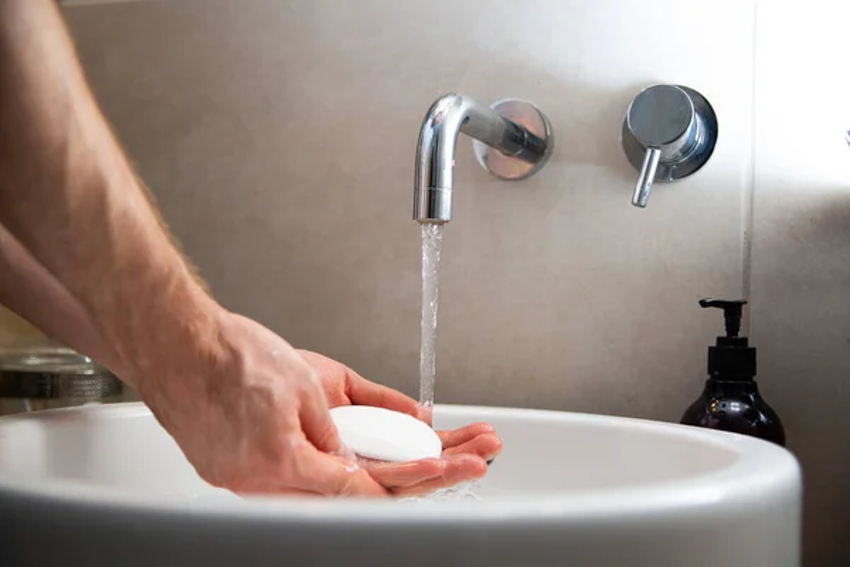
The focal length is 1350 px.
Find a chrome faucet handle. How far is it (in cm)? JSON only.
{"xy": [667, 136], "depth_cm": 109.2}
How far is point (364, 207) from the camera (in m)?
1.271
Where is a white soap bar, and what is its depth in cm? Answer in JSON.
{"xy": [386, 434], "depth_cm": 96.9}
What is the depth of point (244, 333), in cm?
89.3
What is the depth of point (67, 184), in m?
0.807
